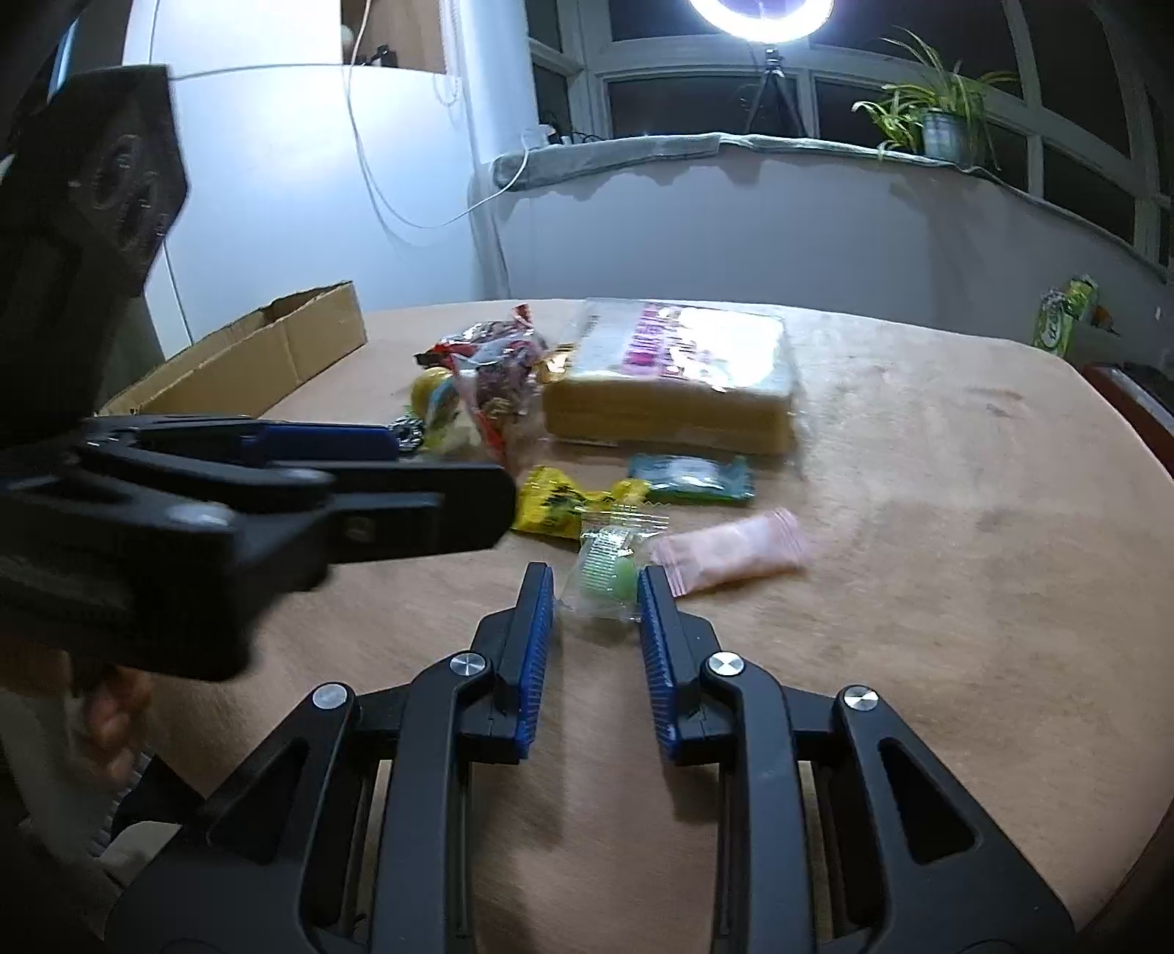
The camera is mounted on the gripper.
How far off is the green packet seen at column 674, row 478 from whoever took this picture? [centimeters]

16.4 centimeters.

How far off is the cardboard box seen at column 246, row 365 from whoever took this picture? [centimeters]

26.4 centimeters.

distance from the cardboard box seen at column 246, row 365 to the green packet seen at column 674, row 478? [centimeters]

31.5 centimeters.

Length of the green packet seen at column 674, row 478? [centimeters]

4.4 centimeters.

